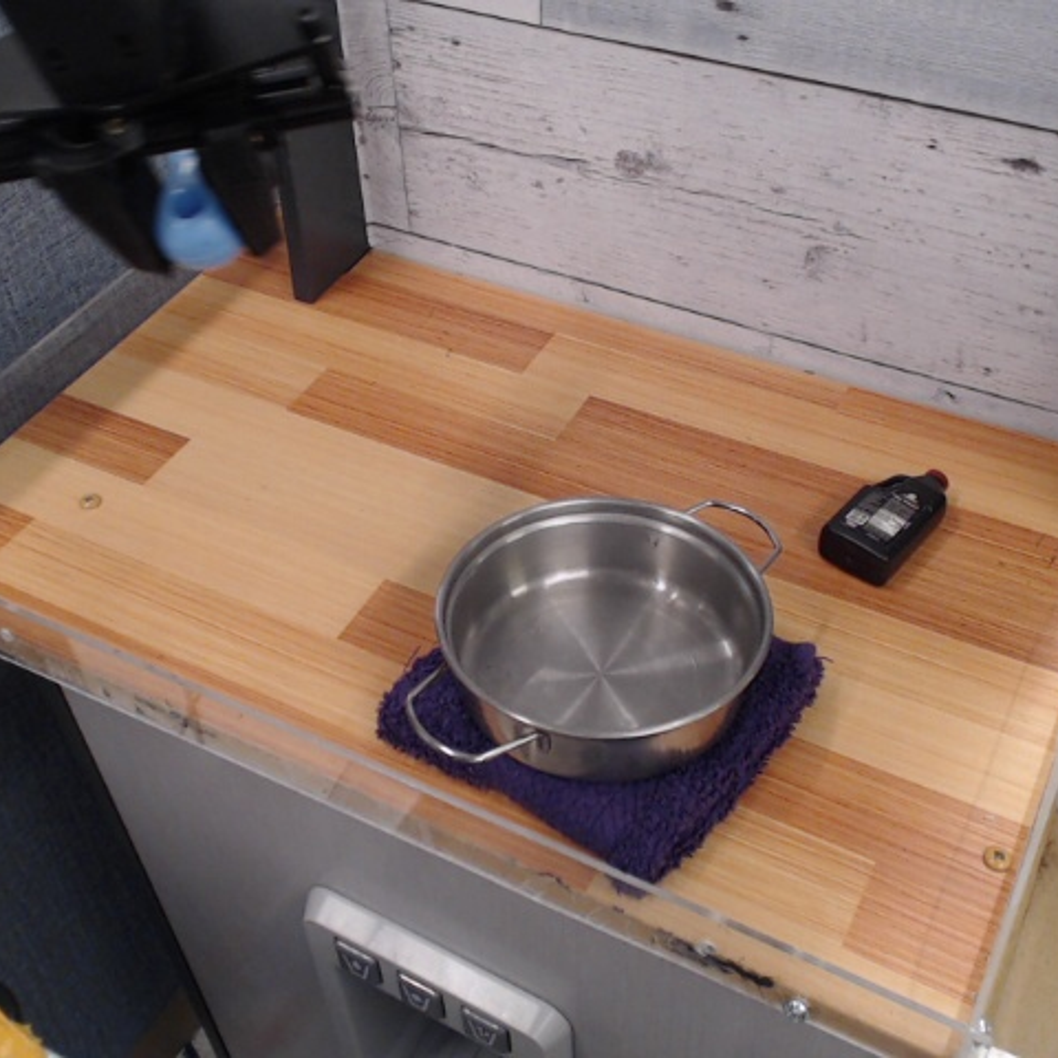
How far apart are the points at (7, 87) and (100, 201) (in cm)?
3.4
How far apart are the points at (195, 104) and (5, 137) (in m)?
0.05
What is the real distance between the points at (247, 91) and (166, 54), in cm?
2.4
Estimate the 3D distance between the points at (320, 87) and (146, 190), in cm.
6.7
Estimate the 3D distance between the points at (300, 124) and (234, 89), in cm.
1.9
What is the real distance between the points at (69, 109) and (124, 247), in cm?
5.0
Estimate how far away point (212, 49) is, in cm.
31.5
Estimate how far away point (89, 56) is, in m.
0.30
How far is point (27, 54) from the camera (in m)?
0.30
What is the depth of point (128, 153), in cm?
33.8
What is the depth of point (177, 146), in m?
0.34
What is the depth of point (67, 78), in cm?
30.5
